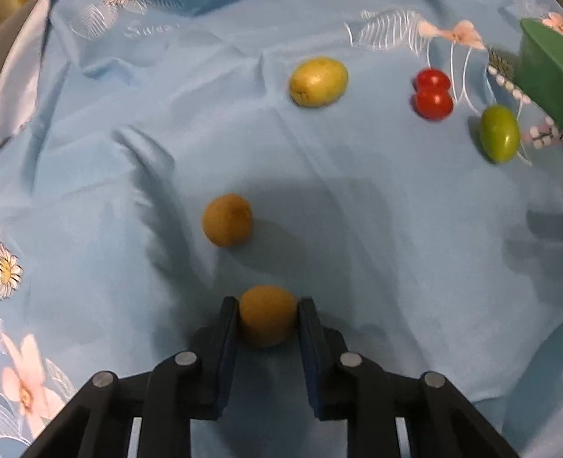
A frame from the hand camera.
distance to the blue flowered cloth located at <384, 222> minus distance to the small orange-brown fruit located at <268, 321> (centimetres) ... 3.8
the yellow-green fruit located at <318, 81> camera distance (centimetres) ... 16.5
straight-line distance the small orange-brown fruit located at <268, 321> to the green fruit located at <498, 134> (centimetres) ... 18.0
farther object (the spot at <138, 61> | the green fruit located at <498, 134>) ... spot at <138, 61>
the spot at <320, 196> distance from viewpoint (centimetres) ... 15.3
